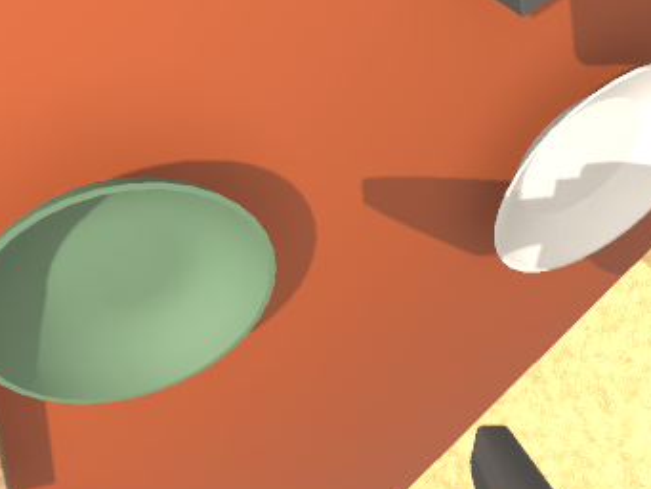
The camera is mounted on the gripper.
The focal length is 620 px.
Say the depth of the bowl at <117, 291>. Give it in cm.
28.8 cm
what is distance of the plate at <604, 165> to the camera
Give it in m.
0.393 m
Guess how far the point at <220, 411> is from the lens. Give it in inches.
15.9 in
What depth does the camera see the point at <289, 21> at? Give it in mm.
241 mm
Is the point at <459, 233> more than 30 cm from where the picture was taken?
Yes
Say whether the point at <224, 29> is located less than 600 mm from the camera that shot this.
Yes
